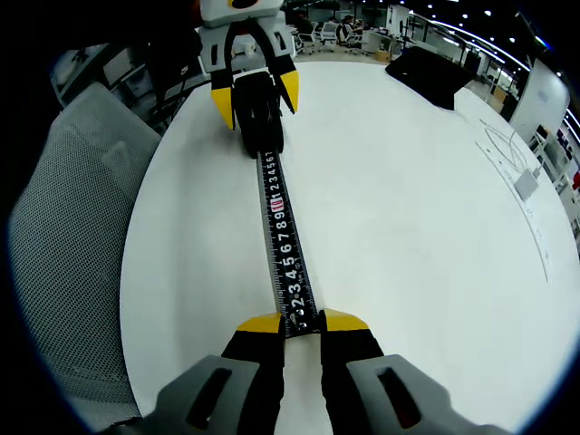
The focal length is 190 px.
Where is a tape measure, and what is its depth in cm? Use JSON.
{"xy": [294, 298], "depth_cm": 12.3}
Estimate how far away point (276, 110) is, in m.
0.169
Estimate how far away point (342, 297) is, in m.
0.130
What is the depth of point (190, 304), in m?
0.131
